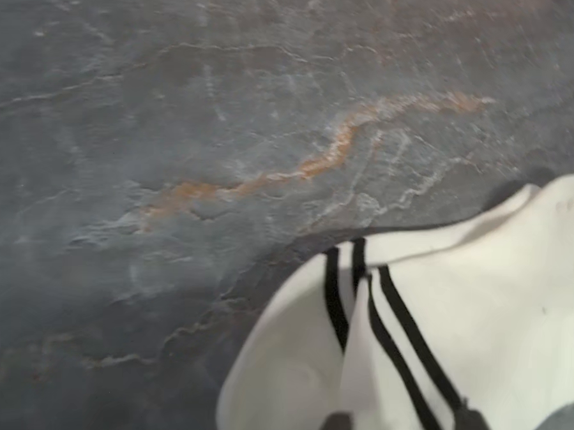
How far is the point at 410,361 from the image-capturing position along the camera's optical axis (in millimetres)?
140

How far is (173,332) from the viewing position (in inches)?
5.61

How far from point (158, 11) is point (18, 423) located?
127mm

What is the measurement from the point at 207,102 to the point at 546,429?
7.31 inches

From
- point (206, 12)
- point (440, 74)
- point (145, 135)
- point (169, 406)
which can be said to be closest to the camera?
point (169, 406)

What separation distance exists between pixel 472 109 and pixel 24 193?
0.185m

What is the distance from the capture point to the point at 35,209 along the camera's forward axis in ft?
0.470

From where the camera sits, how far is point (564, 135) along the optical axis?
0.225 meters

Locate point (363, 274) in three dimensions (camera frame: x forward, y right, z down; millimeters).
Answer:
(151, 28, 20)

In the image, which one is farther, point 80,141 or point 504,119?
point 504,119

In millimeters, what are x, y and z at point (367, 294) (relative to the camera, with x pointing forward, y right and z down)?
(142, 28, 25)

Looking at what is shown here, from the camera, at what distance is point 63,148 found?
150 mm

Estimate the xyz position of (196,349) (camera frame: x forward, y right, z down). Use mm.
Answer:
(143, -25, 38)

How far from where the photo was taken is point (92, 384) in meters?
0.134

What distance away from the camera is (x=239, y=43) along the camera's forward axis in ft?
0.584

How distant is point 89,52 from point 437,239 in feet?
0.454

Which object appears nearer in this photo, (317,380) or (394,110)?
(317,380)

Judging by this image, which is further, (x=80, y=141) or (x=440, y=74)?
(x=440, y=74)

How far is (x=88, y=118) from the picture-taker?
0.154 metres

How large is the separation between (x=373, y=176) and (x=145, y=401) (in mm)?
107

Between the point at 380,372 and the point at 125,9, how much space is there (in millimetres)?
147

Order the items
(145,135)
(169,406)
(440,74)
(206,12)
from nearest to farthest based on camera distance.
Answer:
(169,406)
(145,135)
(206,12)
(440,74)

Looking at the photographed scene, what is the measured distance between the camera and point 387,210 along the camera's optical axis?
0.574 ft
